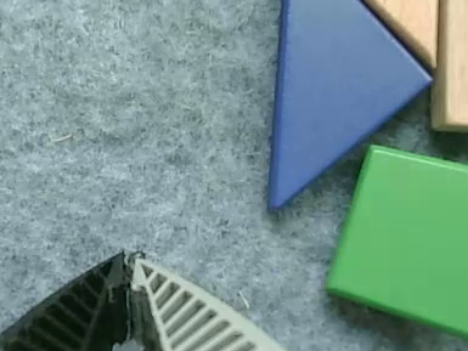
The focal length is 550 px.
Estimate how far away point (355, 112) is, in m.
0.123
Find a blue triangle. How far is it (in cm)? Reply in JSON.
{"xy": [345, 74], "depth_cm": 12.4}
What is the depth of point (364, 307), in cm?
12.8
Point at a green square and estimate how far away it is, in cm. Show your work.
Position in the image: (438, 235)
Edge pixels: (414, 318), (459, 164)
Apparent span = √((459 - 414)² + (318 - 164)²) = 160 px
Actual span ≈ 3.4 cm
Depth = focal length × actual span / apparent span = 550 × 3.4 / 160 = 11.7 cm
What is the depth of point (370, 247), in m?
0.120
